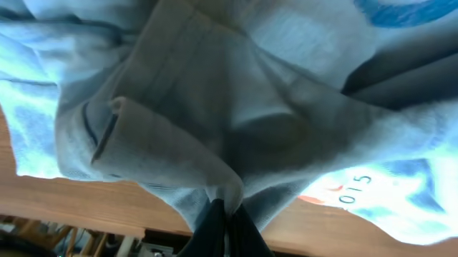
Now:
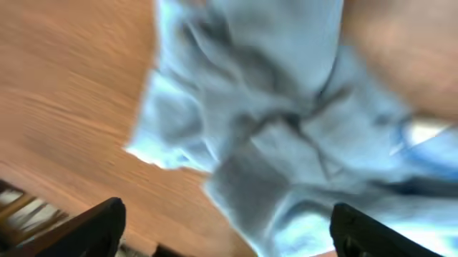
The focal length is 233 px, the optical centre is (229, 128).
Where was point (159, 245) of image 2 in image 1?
[146, 229]
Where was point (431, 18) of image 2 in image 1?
out of view
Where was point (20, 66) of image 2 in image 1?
out of view
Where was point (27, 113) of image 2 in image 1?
out of view
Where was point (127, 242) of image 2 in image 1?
[121, 232]
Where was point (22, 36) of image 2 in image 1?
out of view
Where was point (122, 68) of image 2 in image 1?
out of view
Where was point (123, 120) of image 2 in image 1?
hidden
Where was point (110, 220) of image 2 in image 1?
on the gripper
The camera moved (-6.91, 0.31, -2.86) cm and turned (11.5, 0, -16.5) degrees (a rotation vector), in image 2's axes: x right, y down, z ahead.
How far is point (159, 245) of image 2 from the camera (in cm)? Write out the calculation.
Same point in image 1: (146, 229)
Lens distortion: small
Corrected for the turn = (146, 229) rotated by (-11.5, 0, 16.5) degrees = (102, 258)
Parallax in x = 102 - 159 = -57 px
Pixels from centre = 102 - 229 = -127 px
Depth = (focal length * move right - pixels from centre * move ahead) / parallax = (233 * (-6.91) - (-127) * (-2.86)) / (-57) = (-1610.03 - 363.22) / (-57) = -1973.25 / (-57) = 34.6 cm
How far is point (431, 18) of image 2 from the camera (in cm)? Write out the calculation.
Same point in image 1: out of view, so can't triangulate
Depth by eye ≈ 11.4 cm
